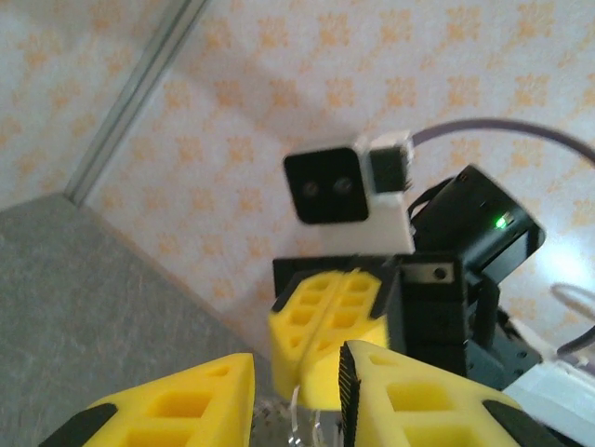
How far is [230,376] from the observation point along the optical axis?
7.4cm

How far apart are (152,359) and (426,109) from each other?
22.75 inches

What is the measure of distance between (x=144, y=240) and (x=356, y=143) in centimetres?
66.2

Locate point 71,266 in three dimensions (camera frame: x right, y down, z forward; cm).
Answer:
(-35.4, 6.8, 57.9)

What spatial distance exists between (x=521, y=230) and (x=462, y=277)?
8.4 cm

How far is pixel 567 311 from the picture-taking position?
2.117ft

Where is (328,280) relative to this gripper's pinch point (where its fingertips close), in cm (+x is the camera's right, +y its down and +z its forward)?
(1.5, -0.9, 7.7)

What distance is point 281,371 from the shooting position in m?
0.14

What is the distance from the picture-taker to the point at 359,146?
17.5 cm

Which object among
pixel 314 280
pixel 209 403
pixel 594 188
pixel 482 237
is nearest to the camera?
pixel 209 403

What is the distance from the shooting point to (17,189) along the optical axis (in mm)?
569

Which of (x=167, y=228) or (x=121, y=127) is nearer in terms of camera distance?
(x=121, y=127)

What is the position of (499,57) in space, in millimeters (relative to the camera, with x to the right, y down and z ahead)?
(305, -246, 535)

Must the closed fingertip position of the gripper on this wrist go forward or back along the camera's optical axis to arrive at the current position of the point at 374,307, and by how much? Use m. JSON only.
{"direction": "forward", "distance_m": 0.049}

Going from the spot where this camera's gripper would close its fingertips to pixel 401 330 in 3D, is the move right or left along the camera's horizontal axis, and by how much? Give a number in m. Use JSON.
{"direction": "right", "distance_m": 0.045}

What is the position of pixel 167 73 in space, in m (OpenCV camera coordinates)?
(-0.214, -0.258, 0.621)

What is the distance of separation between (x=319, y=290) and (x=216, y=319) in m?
0.59

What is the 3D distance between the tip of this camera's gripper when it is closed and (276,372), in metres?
0.06

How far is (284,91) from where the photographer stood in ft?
1.98

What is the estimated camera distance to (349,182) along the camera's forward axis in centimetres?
18.4

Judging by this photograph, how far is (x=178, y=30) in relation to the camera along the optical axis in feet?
1.89

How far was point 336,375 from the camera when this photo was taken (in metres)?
0.12

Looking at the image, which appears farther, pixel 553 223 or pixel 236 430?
pixel 553 223

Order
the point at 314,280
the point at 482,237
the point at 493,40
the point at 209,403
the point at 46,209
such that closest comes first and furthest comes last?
the point at 209,403, the point at 314,280, the point at 482,237, the point at 493,40, the point at 46,209

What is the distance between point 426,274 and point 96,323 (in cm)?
51.8

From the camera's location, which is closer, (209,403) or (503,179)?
(209,403)

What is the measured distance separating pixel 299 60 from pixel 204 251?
1.300 feet
